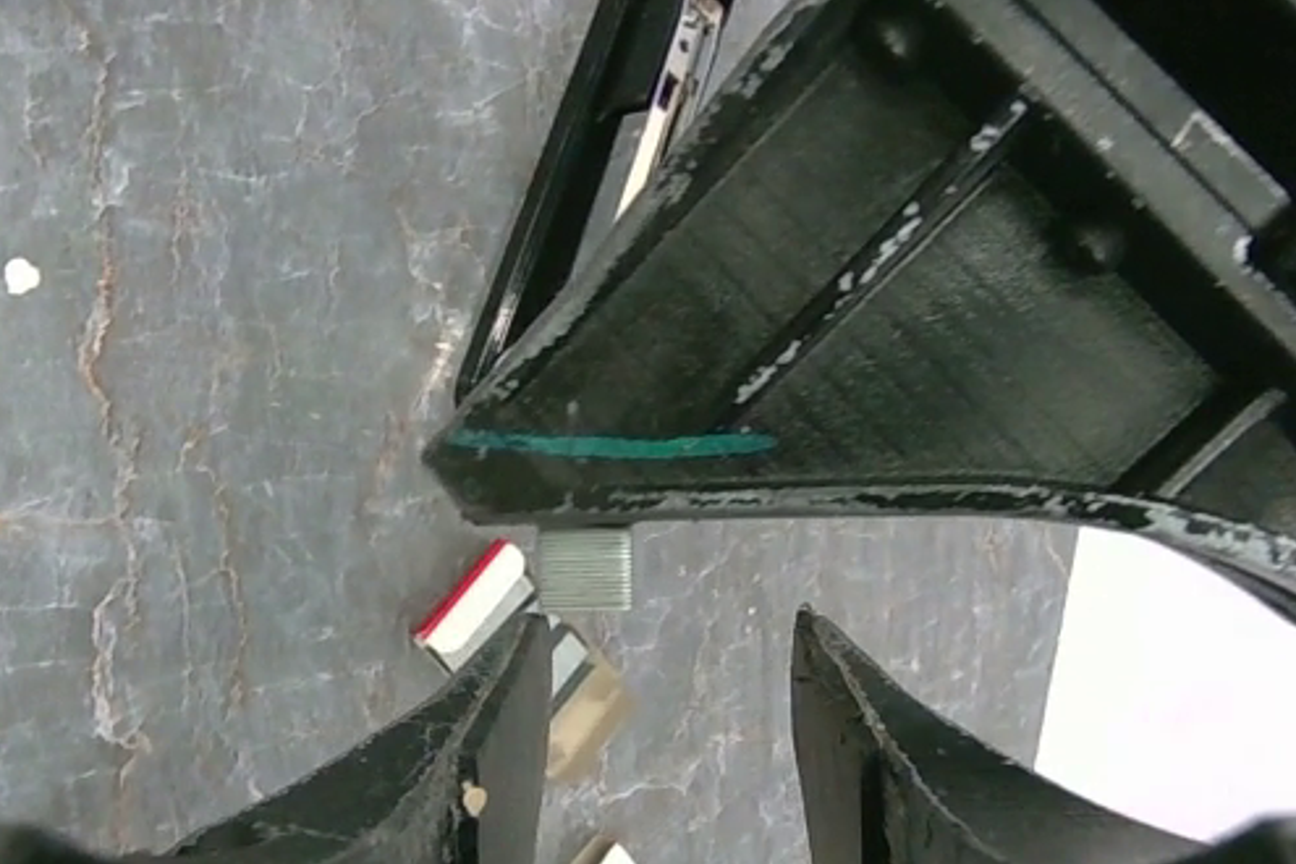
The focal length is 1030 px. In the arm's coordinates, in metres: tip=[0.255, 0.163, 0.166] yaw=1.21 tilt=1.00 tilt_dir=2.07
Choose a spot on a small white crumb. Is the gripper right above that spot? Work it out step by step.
Small white crumb: at (22, 276)
Spot straight below the gripper: (230, 510)
Error right in the image ≈ -0.040 m
Error up in the image ≈ 0.057 m
Image right, in the arm's axes = (cos(yaw), sin(yaw)) = (cos(1.21), sin(1.21)) = (0.353, 0.936)
Image up, in the arm's axes = (-sin(yaw), cos(yaw)) = (-0.936, 0.353)
Move = error right × image right + error up × image up = -0.040 × (0.353, 0.936) + 0.057 × (-0.936, 0.353) = (-0.067, -0.017) m
New position = tip + move = (0.255, 0.163) + (-0.067, -0.017) = (0.188, 0.146) m
Distance to move = √((-0.067)² + (-0.017)²) = 0.069 m
Lined up (within 0.02 m)? 0.069 ≥ 0.02, so no
